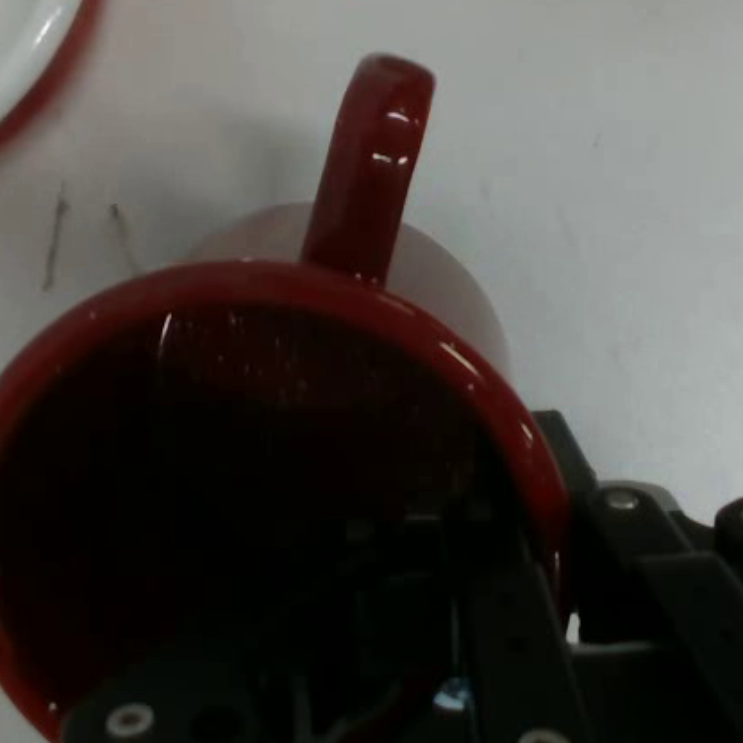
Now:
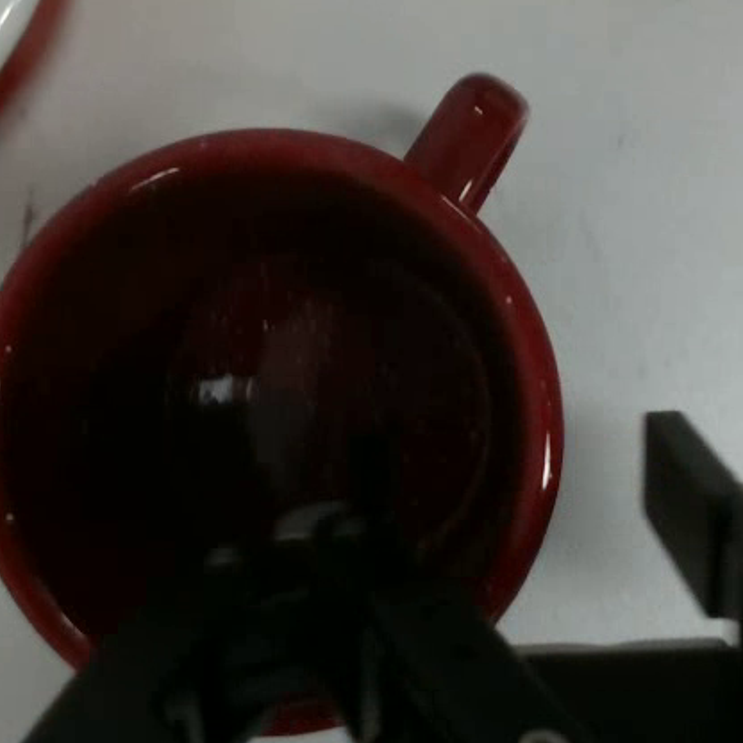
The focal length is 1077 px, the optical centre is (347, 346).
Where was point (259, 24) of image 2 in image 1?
[271, 37]
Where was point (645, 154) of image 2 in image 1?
[618, 157]
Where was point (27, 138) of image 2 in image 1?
[60, 139]
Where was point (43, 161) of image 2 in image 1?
[75, 160]
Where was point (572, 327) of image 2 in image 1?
[550, 313]
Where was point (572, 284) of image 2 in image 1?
[551, 274]
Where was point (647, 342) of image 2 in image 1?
[618, 327]
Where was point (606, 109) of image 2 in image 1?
[583, 116]
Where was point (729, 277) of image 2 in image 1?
[693, 269]
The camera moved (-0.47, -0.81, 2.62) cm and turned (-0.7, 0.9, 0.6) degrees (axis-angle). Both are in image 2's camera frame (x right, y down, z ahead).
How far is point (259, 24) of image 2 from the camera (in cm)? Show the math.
Same point in image 1: (271, 37)
Lens distortion: small
Corrected for the turn = (271, 37) rotated by (0.7, -0.9, -0.6) degrees = (250, 23)
Parallax in x = 250 − 259 = -9 px, too small to triangulate
Depth ≈ 26.1 cm
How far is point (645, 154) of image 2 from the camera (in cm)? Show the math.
Same point in image 1: (618, 157)
Lens distortion: small
Corrected for the turn = (618, 157) rotated by (0.7, -0.9, -0.6) degrees = (599, 141)
Parallax in x = 599 − 645 = -46 px
Pixels from centre = 599 − 347 = 252 px
Depth = (focal length × move right − pixels from centre × move ahead) / parallax = (1077 × (-0.47) − 252 × 2.62) / (-46) = (-506.19 − 660.24) / (-46) = -1166.43 / (-46) = 25.4 cm
